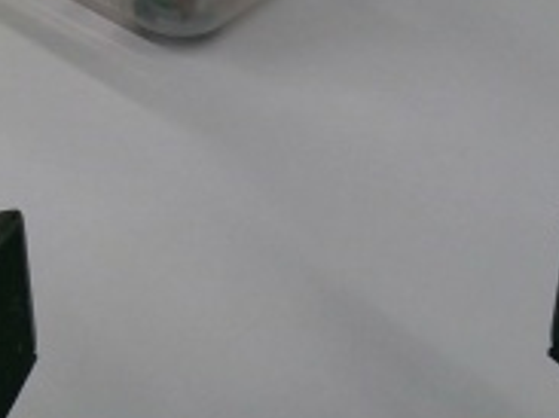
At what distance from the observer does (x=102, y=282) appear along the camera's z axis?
0.580ft

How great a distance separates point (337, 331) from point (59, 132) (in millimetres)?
109

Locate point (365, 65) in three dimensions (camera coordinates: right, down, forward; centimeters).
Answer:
(3.4, -5.8, 27.0)

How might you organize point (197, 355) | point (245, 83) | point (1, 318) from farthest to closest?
point (245, 83)
point (197, 355)
point (1, 318)

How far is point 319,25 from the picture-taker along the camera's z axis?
28.4 centimetres

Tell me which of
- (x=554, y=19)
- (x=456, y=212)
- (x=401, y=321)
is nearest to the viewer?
(x=401, y=321)

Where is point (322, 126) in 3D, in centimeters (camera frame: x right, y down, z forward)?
(1.5, -3.0, 23.9)

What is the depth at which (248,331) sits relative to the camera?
17.6 centimetres

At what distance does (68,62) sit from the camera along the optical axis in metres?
0.237

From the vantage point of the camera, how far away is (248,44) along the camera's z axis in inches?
10.43

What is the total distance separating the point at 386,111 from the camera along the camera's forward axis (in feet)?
0.829

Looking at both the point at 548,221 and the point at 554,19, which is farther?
the point at 554,19

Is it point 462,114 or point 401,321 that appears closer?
point 401,321

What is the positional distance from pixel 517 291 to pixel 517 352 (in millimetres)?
22

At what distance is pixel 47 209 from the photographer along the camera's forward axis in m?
0.189

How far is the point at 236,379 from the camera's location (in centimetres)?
16.6

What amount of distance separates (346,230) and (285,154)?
1.43 inches

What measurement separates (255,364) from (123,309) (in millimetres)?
37

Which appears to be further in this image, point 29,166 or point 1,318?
point 29,166

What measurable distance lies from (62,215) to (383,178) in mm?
105

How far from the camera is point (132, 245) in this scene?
187 mm

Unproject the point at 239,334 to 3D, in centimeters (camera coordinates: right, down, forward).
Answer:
(-1.1, 3.3, 17.5)

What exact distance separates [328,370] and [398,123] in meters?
0.110
